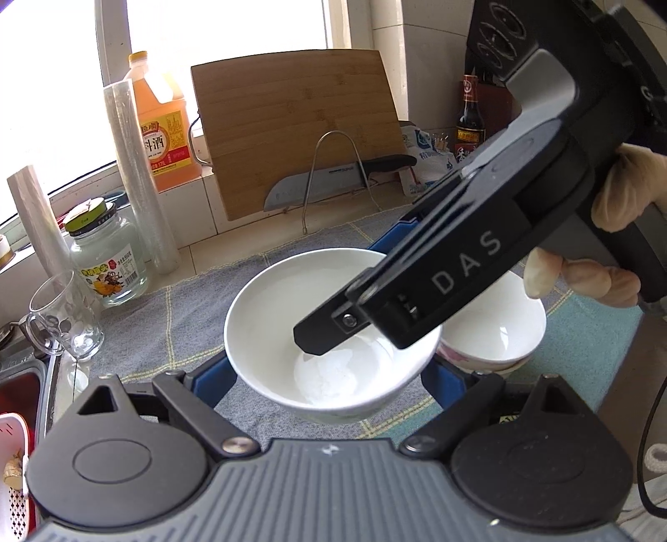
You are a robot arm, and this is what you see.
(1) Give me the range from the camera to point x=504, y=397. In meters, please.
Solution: ~0.082 meters.
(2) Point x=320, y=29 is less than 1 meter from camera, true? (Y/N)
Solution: Y.
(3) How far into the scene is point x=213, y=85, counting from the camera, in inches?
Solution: ~14.4 inches.
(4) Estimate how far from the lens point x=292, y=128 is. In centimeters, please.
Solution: ~44.0 centimeters.
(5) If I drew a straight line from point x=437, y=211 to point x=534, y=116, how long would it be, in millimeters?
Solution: ~61 millimeters.
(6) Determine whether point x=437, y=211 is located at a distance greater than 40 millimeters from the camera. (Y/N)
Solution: Y.
